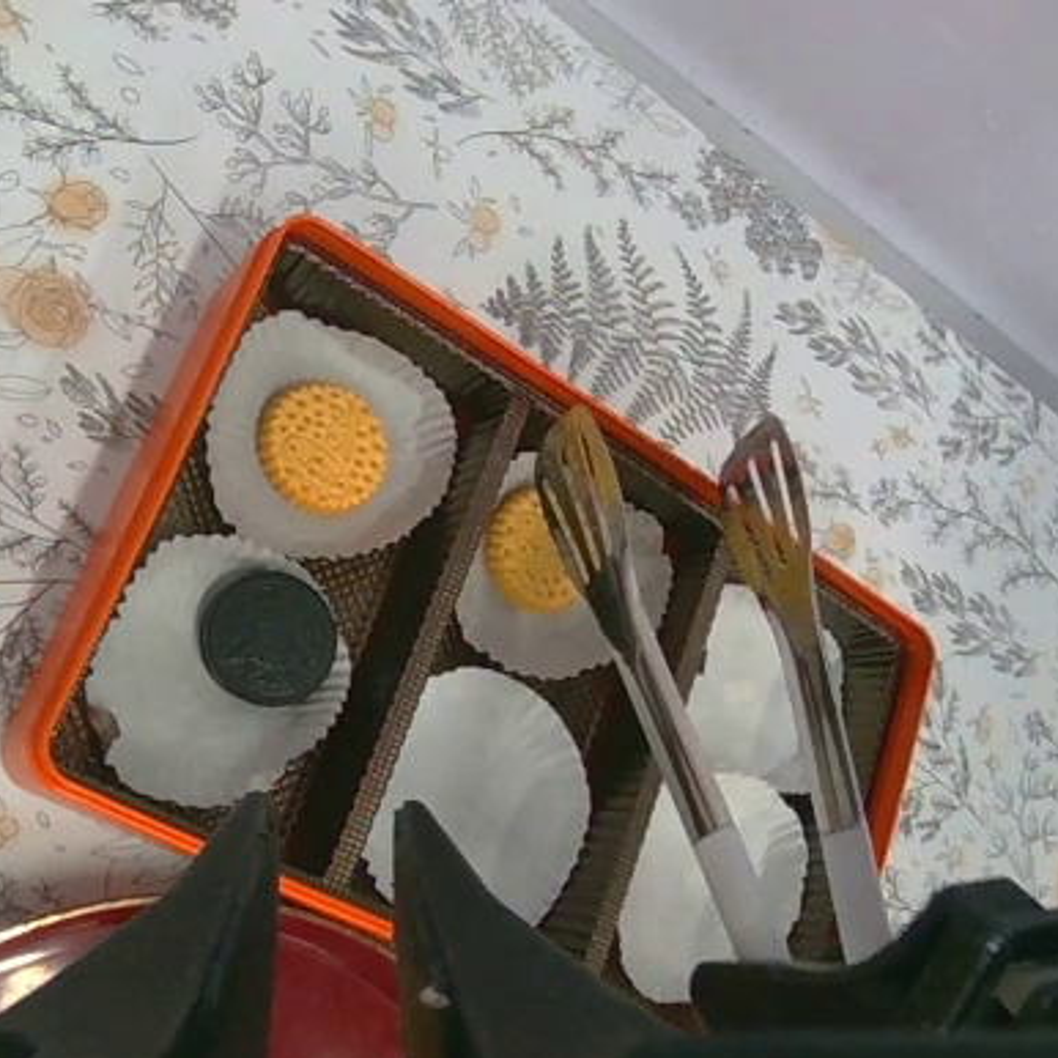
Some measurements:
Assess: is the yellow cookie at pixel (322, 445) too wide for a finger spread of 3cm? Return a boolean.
True

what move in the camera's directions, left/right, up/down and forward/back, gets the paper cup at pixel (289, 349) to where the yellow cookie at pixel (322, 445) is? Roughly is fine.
1cm right; 3cm down; 0cm forward

